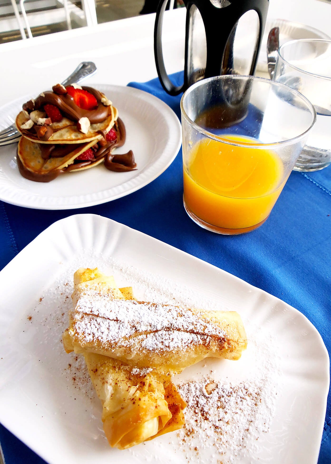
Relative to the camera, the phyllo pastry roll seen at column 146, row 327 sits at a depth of 22.4 centimetres.
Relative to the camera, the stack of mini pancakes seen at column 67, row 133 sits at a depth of 32.6 centimetres.
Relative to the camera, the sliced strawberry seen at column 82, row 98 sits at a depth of 33.9 centimetres.
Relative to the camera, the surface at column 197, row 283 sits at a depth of 25.6 centimetres.
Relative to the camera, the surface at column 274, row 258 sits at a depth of 28.7 centimetres.
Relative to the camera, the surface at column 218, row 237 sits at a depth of 29.8 centimetres.
